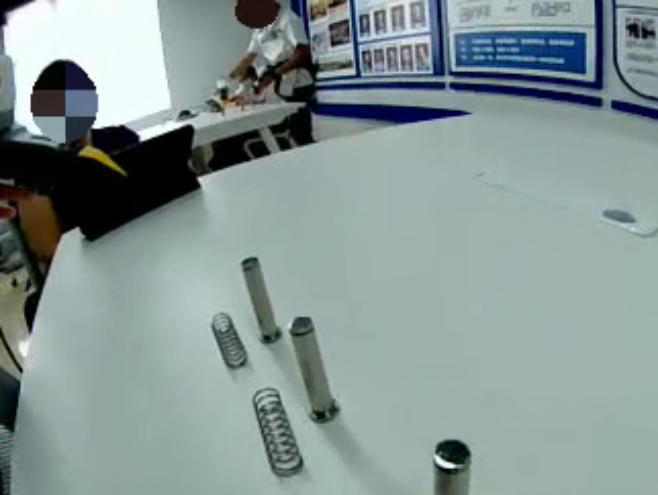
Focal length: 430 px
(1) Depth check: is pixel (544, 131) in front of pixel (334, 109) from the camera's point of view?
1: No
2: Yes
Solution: 2
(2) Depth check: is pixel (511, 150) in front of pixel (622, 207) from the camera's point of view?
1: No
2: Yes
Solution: 1
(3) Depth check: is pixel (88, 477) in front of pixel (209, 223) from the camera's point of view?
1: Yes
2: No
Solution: 1
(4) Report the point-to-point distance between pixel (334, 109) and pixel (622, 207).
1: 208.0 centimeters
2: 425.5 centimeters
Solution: 2
